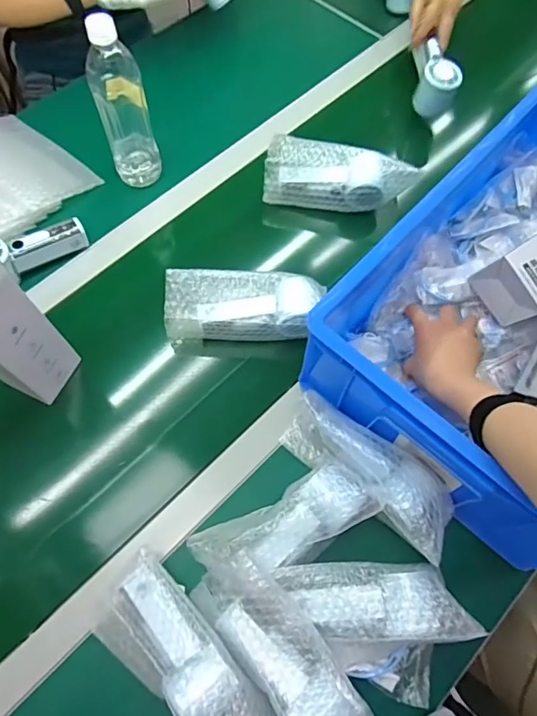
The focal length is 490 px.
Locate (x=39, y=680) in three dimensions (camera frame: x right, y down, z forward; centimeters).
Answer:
(-22.8, 32.1, 47.6)

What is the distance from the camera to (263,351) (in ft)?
2.22

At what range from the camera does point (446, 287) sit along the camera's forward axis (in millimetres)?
604

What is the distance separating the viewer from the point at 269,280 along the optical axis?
609 millimetres

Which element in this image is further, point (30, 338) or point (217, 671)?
point (30, 338)

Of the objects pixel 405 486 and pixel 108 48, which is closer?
pixel 405 486

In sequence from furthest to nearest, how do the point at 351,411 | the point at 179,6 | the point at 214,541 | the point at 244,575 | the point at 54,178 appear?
the point at 179,6
the point at 54,178
the point at 351,411
the point at 214,541
the point at 244,575

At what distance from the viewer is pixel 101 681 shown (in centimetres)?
47.7

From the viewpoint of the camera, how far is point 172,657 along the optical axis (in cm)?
45.3

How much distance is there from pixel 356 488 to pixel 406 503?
0.171 feet

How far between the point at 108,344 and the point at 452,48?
1.08m

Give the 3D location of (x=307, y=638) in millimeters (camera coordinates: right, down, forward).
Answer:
(36, 258, 445)

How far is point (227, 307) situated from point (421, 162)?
1.666ft

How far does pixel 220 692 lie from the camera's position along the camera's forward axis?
1.406 ft

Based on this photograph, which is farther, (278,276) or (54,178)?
(54,178)

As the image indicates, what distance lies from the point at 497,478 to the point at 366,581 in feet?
0.54

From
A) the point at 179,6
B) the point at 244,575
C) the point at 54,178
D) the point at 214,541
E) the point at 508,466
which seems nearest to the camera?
the point at 508,466

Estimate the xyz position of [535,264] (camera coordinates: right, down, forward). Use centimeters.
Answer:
(28.0, -9.8, 52.6)

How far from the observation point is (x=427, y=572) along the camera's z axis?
478 millimetres

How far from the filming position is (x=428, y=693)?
0.48 metres

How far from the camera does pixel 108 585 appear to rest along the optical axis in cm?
49.1

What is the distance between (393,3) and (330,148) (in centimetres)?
41.9

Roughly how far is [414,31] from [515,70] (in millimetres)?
536
